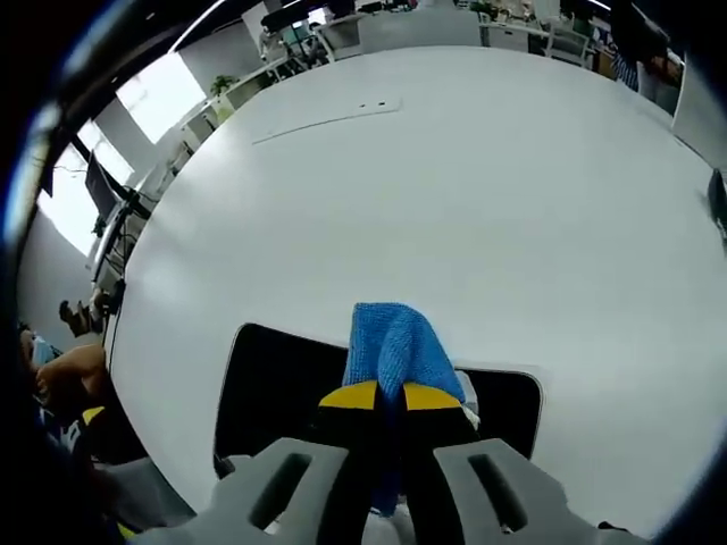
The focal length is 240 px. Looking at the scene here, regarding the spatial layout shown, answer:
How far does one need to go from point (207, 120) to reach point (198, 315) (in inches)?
196.24

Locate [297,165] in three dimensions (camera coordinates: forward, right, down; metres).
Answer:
(0.268, -0.099, -0.142)

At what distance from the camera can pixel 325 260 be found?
18.9cm

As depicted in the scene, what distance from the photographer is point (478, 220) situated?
0.564 feet

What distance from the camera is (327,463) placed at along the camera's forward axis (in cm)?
5.0

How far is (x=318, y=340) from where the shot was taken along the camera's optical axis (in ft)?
0.523

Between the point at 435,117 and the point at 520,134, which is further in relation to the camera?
the point at 435,117

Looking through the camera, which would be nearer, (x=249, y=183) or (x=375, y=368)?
(x=375, y=368)

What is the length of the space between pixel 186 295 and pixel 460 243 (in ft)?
0.979

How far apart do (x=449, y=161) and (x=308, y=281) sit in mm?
173

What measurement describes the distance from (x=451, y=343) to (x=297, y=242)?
0.504 feet

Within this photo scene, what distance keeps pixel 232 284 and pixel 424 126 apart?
11.05 inches

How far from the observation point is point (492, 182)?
7.32 inches

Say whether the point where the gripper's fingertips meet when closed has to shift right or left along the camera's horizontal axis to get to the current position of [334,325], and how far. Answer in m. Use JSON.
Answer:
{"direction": "left", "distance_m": 0.040}

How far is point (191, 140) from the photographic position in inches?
112.16

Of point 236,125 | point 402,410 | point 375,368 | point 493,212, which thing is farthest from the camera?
point 236,125

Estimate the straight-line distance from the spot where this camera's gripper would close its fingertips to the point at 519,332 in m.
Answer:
0.083

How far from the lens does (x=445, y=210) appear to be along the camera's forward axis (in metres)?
0.183

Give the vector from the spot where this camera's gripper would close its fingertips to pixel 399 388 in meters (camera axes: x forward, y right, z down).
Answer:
(-0.030, -0.001, -0.006)

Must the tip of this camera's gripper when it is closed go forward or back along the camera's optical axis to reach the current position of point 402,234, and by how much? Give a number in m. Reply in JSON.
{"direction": "forward", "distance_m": 0.055}

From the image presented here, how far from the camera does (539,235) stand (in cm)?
15.4

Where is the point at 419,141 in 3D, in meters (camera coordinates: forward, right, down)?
(0.233, 0.049, -0.151)

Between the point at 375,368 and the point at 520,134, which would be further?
the point at 520,134

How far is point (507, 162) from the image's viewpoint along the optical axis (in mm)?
193

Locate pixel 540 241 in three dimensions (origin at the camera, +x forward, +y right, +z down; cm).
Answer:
(15.1, 12.7, -2.7)

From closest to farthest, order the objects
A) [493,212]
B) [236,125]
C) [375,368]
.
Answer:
1. [375,368]
2. [493,212]
3. [236,125]

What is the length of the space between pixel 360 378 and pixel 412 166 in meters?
0.196
